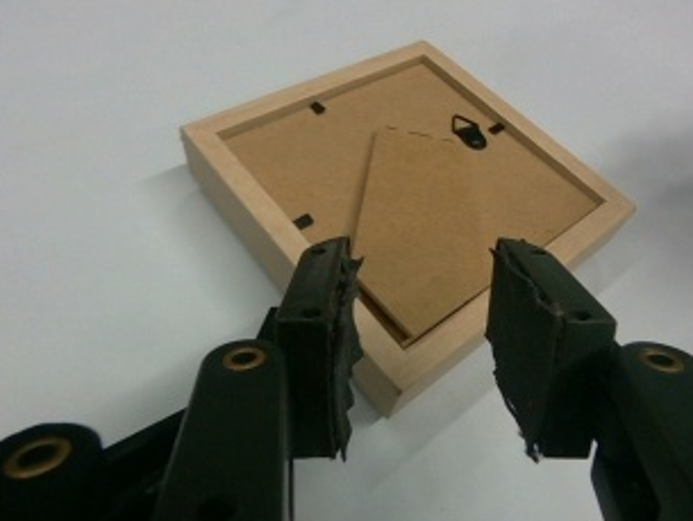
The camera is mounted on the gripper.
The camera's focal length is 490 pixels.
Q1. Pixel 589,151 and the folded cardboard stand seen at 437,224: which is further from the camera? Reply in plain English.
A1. Pixel 589,151, I'd say.

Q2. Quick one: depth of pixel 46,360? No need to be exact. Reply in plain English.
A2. Estimated at 158 mm.

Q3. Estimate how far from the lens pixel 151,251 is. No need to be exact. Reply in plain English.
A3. Approximately 184 mm.

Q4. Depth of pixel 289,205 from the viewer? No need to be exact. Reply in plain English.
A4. Approximately 166 mm.

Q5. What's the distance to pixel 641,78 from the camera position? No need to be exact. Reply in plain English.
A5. The depth is 283 mm.

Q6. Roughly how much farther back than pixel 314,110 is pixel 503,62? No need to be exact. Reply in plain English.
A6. Depth difference is 82 mm.

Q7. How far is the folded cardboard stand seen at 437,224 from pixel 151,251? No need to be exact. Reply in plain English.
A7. I get 103 mm.

